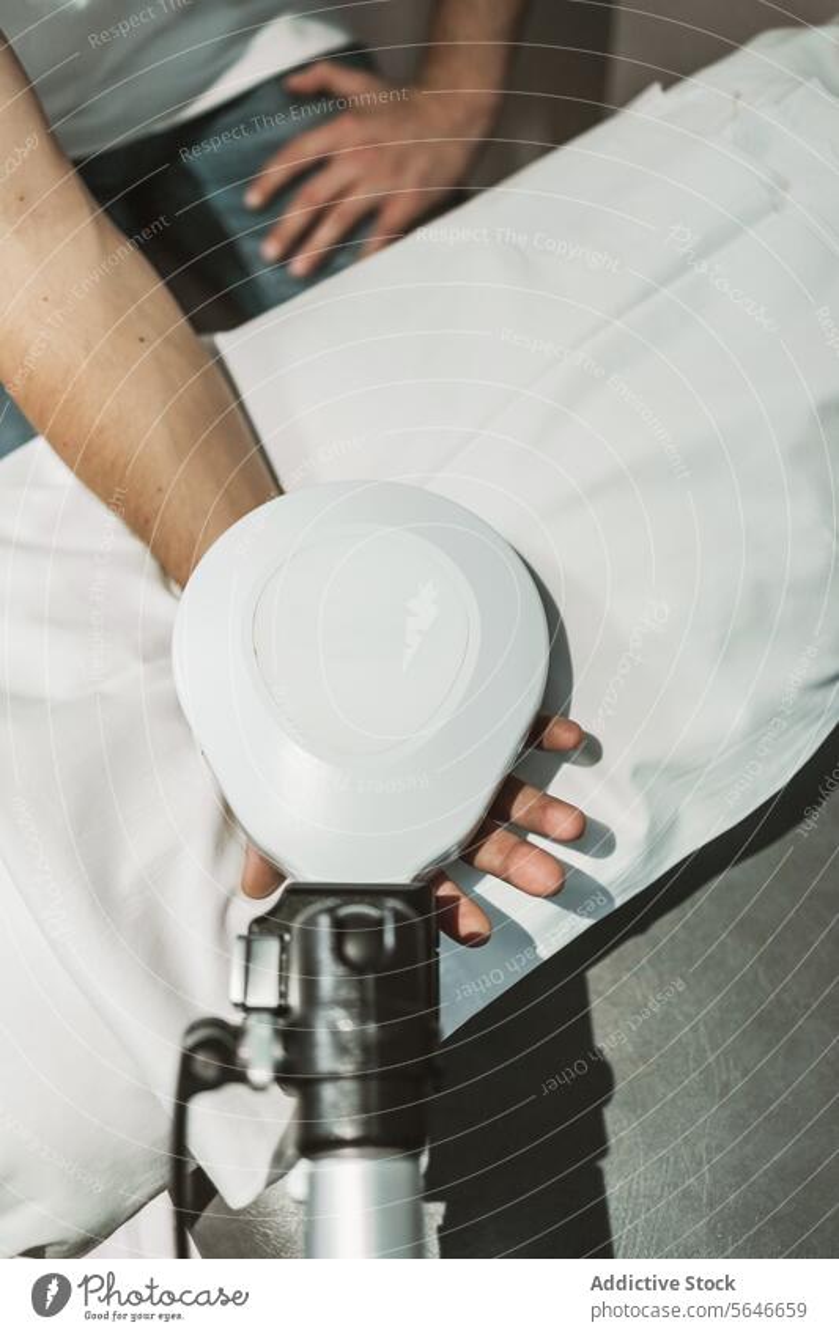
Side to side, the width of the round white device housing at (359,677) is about 6.1 in.
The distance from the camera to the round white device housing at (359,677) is 25.8 in.
